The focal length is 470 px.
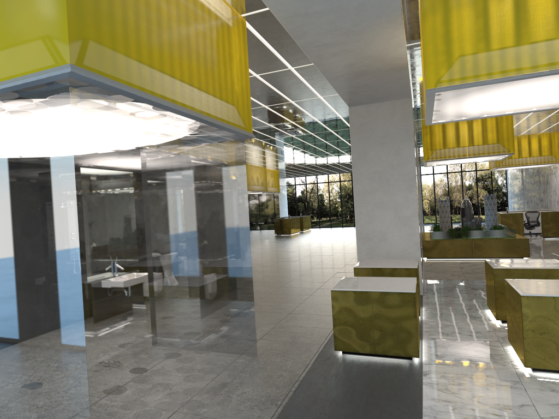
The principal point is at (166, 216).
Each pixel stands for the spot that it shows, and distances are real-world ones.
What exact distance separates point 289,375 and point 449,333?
13.0 ft

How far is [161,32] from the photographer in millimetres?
5445

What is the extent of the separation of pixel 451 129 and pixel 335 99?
7501mm

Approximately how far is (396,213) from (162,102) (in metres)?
10.0

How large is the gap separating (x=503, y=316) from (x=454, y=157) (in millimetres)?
11668

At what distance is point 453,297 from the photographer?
12.1m

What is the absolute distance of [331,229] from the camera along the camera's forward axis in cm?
4693

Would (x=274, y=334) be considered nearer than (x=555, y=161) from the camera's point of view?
Yes

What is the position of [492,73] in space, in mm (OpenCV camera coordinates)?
(4414, -1927, 6290)

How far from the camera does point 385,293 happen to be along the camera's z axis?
24.9ft

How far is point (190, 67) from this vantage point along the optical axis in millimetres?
6111

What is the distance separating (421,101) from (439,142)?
172 inches

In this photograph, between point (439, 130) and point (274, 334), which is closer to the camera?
point (274, 334)

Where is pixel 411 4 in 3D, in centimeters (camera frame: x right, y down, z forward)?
(414, -358, 784)

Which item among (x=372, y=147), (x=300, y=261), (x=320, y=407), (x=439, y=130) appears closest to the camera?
(x=320, y=407)

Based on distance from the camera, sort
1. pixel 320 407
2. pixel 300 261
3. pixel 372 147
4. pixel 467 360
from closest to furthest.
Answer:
pixel 320 407
pixel 467 360
pixel 372 147
pixel 300 261

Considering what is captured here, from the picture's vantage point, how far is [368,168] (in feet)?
43.3

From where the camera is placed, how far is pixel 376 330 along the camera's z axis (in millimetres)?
7653

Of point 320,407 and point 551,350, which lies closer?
point 320,407

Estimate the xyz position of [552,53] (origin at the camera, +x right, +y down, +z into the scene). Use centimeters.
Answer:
(496, -210, 599)

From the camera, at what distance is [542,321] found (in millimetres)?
6597

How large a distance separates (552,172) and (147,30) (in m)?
33.1

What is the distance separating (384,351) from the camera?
25.0 ft
